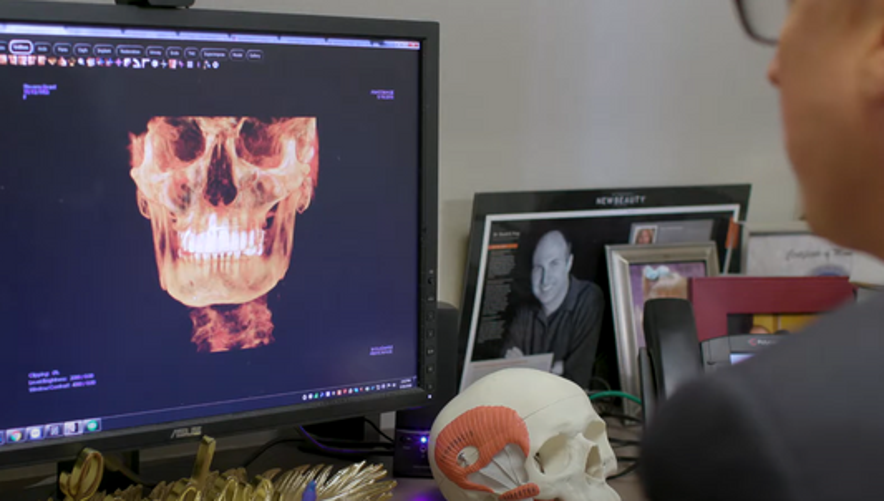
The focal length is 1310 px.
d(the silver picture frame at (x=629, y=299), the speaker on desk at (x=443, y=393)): 32.4 centimetres
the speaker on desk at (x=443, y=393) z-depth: 150.2 centimetres
